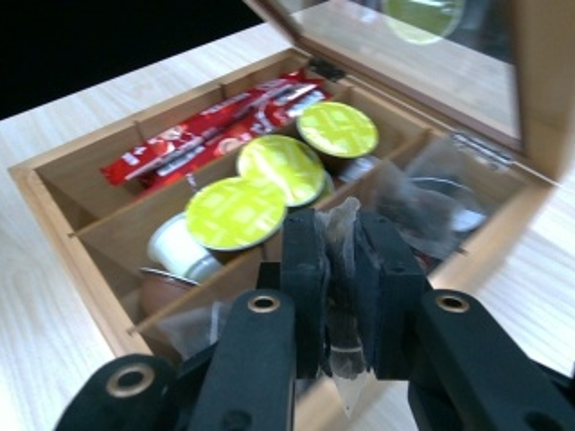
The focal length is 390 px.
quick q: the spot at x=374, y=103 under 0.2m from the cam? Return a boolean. False
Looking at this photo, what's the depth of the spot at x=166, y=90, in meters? Maybe 0.430m.
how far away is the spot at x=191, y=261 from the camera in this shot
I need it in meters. I'd estimate 0.221m.
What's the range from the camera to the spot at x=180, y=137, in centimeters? I'd say 25.0cm.
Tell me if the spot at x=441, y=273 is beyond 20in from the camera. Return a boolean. False
